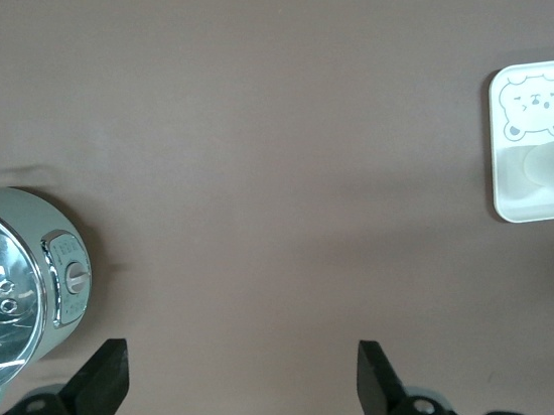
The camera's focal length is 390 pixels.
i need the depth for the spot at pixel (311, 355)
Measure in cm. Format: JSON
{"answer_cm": 59.0}
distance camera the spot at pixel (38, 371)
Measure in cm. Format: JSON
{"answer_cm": 58.3}
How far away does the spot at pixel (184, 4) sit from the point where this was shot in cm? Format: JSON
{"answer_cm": 53.9}
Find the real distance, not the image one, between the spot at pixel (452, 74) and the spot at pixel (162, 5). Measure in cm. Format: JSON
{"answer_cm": 41.7}
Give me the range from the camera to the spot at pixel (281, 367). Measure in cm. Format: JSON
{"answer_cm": 59.1}
